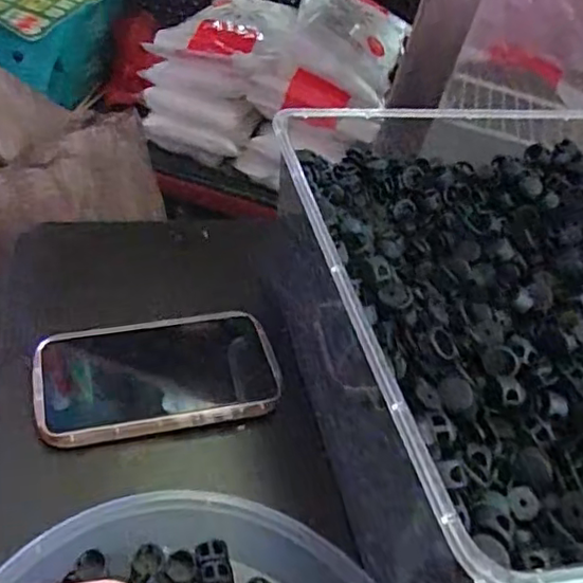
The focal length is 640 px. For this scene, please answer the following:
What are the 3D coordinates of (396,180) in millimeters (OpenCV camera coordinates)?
(72, -81, 462)

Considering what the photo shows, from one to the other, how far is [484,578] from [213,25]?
2.810 feet

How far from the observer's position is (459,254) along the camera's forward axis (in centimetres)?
43.6

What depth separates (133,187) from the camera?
2.622ft

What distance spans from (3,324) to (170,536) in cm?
48.2

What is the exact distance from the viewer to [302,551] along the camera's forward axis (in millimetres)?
362

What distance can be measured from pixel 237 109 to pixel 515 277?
0.639 meters

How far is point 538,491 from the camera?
32.2 cm

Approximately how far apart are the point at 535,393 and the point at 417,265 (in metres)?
0.111

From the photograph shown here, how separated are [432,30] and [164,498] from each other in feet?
1.657

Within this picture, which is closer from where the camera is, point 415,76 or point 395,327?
point 395,327

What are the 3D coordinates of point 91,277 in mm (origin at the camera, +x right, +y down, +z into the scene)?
(-232, -16, 718)

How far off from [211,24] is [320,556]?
0.790 meters

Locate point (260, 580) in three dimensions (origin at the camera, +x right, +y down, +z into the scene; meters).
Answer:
(-0.020, 0.147, 0.366)

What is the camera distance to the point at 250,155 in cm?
98.3

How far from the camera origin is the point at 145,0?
3.800ft

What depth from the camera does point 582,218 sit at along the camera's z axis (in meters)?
0.468

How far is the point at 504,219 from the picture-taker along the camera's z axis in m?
0.468

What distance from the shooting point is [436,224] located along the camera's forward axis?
45.1 centimetres
